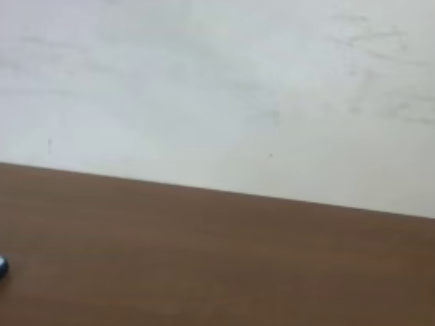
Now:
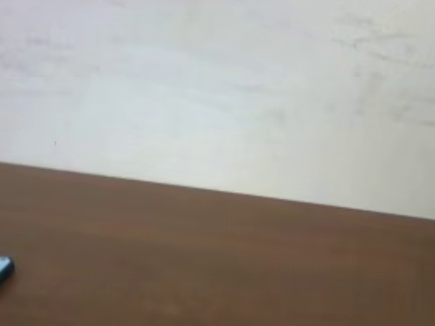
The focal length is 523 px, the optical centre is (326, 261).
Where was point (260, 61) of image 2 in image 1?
[255, 60]
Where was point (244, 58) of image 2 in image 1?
[239, 56]
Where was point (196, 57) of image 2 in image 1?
[191, 55]
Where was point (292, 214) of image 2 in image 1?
[288, 213]
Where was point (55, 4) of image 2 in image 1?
[48, 2]
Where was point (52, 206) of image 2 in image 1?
[46, 205]
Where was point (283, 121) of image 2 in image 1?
[278, 119]
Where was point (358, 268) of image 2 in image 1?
[354, 267]
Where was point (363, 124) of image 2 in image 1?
[358, 122]
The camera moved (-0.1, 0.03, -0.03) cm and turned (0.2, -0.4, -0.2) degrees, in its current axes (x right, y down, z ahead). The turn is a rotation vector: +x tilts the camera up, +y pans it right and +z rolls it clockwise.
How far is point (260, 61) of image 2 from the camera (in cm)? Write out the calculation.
In image 1: (255, 60)
Lens distortion: small
With the camera's turn undone = (255, 60) rotated by (-0.2, 0.4, 0.2) degrees = (260, 62)
Disparity in y = 62 - 61 = 1 px, too small to triangulate
Estimated depth ≈ 56.5 cm
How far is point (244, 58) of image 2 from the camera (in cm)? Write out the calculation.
In image 1: (239, 56)
Lens distortion: small
With the camera's turn undone = (239, 56) rotated by (-0.2, 0.4, 0.2) degrees = (244, 58)
Disparity in x = 244 - 244 = 0 px, too small to triangulate
Estimated depth ≈ 56.4 cm
